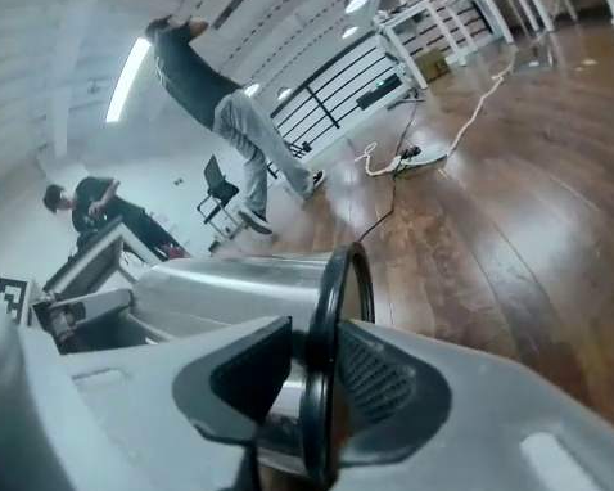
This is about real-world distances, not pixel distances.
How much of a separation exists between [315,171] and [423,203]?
4.928 feet

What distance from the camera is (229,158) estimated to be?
4.168 m

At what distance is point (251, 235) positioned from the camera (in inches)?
66.61

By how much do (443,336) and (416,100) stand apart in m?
1.763

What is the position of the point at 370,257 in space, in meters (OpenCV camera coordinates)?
(0.157, 0.032, 0.465)

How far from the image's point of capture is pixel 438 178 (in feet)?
1.515

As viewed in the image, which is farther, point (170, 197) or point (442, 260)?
point (170, 197)

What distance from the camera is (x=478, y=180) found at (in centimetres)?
34.7

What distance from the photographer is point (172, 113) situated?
3170 mm

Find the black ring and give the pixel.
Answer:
(342, 278)

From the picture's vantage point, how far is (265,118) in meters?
0.975

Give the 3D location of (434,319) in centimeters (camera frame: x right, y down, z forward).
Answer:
(19.7, 12.0, 26.3)

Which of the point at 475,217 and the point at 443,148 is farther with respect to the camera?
the point at 443,148

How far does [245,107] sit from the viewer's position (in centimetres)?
88.9

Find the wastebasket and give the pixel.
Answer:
(230, 284)

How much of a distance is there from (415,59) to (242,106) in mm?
2153

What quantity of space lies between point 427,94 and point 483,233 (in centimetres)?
163.3

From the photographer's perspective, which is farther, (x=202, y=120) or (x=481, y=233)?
(x=202, y=120)

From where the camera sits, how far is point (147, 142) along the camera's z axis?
2.662 m
